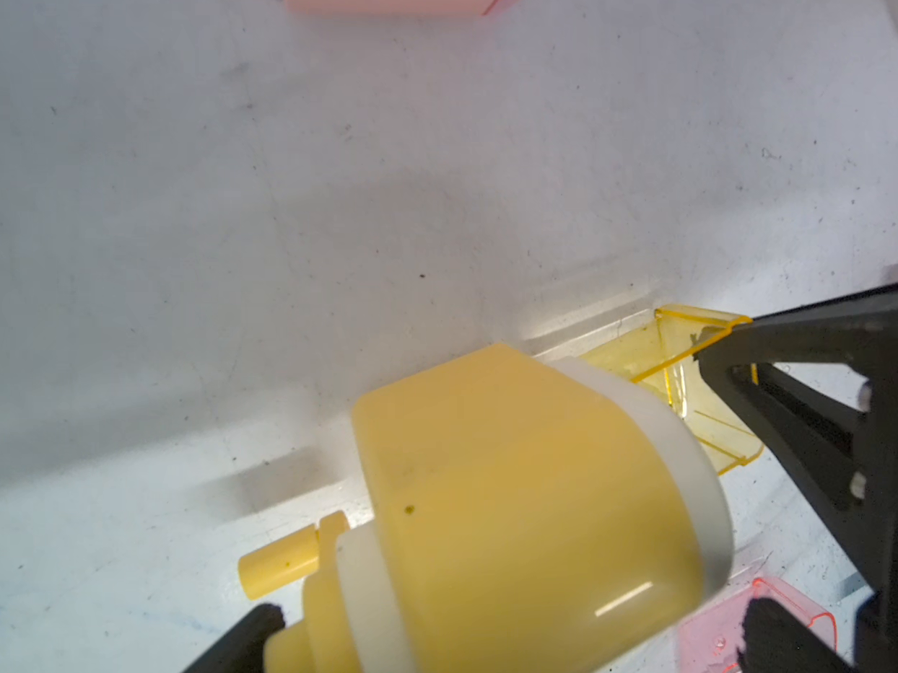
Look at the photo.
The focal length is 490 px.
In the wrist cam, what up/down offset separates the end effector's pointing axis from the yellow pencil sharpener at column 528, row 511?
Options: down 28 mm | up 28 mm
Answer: up 28 mm
